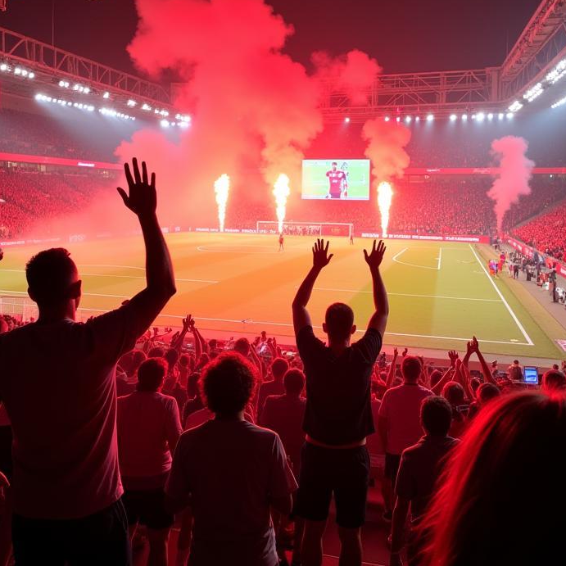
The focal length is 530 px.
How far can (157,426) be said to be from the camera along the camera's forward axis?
4297mm

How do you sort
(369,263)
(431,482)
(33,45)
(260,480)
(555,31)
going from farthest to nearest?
(33,45), (555,31), (369,263), (431,482), (260,480)

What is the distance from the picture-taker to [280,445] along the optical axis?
3106 mm

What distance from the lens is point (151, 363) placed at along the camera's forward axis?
428 centimetres

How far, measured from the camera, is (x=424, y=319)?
72.9ft

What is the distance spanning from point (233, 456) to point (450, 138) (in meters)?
77.0

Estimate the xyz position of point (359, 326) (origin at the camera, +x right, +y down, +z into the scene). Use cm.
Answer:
(298, 165, 2082)

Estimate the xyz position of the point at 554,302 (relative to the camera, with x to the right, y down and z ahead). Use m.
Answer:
(13.28, 0.92, 25.87)

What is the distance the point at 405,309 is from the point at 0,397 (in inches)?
867

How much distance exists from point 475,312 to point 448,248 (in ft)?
90.8

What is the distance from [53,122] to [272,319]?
52.9 metres

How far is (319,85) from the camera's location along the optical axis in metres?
57.3

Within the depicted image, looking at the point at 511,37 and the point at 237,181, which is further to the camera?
the point at 237,181

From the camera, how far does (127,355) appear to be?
403 inches

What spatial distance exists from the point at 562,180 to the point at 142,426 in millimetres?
68491

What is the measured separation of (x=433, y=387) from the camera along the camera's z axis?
8.46m

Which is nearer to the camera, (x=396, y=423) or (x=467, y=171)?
(x=396, y=423)

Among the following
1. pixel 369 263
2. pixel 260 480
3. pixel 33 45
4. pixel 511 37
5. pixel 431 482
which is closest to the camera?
pixel 260 480

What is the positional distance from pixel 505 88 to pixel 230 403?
5667 cm

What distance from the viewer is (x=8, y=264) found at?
1323 inches

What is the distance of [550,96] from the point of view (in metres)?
49.5

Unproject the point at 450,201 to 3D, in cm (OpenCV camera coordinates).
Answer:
(2189, -1069, 6837)

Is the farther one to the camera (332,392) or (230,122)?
(230,122)
